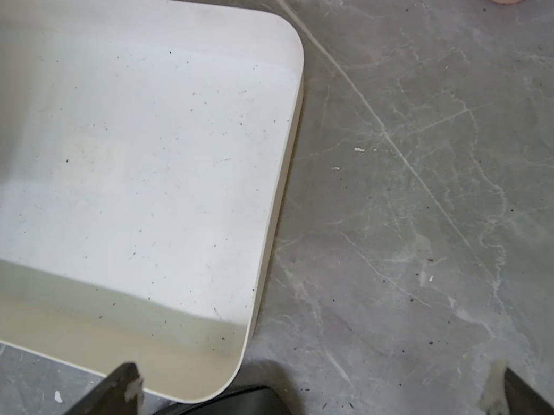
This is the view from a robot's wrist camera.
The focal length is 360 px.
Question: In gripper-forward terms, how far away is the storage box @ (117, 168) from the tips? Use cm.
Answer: 15.1 centimeters.

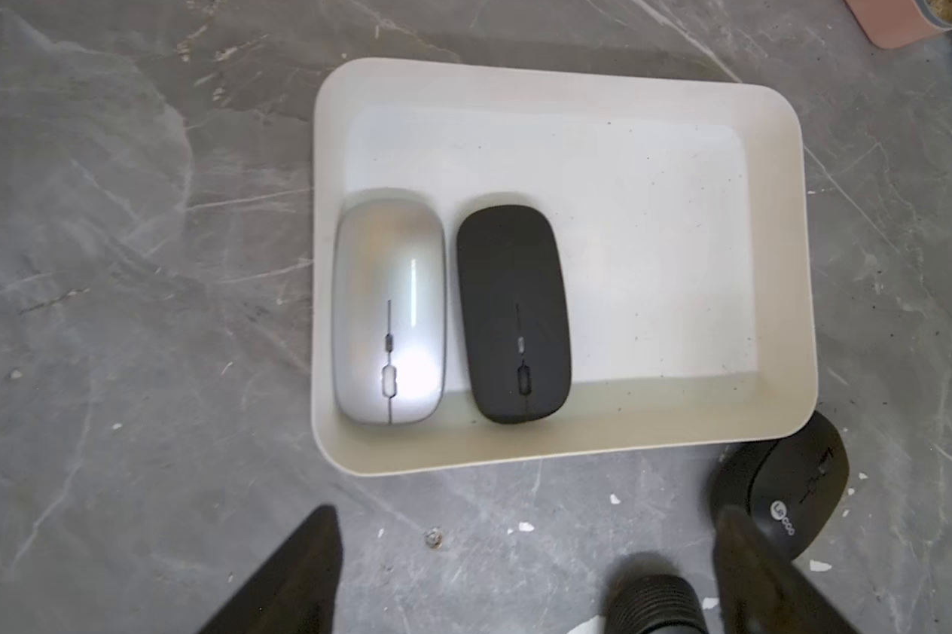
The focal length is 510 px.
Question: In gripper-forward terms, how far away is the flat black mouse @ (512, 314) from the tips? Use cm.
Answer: 16.3 centimeters.

